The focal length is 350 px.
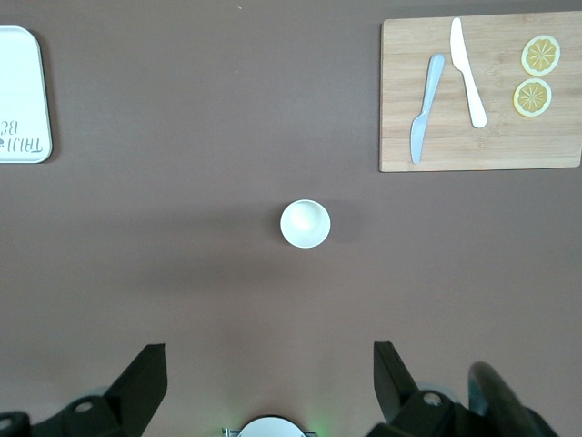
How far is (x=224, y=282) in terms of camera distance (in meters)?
0.65

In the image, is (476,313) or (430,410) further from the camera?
(476,313)

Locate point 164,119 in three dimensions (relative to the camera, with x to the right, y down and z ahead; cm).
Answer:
(-22.0, -17.1, 59.8)

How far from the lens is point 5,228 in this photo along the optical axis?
0.64m

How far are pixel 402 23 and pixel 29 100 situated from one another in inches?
24.99

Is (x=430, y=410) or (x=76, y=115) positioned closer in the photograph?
(x=430, y=410)

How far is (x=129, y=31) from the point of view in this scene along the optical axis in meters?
0.57

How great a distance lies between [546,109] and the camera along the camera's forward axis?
0.57 meters

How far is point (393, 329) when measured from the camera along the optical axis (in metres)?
0.65

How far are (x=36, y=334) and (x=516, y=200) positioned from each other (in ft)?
3.03

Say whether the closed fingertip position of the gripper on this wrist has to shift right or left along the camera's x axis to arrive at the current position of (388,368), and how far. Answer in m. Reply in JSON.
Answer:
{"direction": "right", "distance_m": 0.045}

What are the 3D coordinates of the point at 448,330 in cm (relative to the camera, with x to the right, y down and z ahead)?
(28.8, 20.5, 64.7)

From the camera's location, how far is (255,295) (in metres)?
0.65

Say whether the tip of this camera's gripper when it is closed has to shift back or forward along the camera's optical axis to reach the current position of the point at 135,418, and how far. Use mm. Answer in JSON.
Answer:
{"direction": "back", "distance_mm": 44}

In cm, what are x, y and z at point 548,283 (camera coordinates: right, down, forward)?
(45.9, 11.4, 62.5)

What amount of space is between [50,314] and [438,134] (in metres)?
0.78

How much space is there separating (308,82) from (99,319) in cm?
58.1

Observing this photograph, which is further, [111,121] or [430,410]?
[111,121]

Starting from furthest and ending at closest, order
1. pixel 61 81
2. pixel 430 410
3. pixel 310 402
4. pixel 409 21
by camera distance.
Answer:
1. pixel 310 402
2. pixel 61 81
3. pixel 409 21
4. pixel 430 410

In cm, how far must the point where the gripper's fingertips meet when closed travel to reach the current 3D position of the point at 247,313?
50.9

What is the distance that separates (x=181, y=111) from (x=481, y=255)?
579mm

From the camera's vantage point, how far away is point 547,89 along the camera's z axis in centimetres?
56.3

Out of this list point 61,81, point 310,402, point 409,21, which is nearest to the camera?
point 409,21

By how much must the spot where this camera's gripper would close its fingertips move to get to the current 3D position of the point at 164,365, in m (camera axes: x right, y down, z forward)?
(-0.044, 0.002, -0.016)

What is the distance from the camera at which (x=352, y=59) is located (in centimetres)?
57.1

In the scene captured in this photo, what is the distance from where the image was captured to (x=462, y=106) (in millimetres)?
572

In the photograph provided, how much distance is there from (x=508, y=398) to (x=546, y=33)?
655 millimetres
